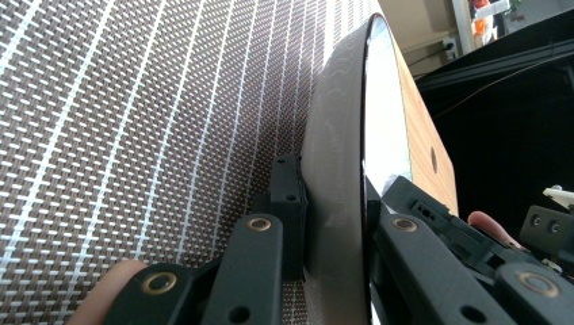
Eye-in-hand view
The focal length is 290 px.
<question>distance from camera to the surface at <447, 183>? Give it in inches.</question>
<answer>23.3 in.</answer>
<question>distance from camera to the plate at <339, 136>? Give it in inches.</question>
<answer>3.2 in.</answer>
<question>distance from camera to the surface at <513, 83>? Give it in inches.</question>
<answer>52.3 in.</answer>
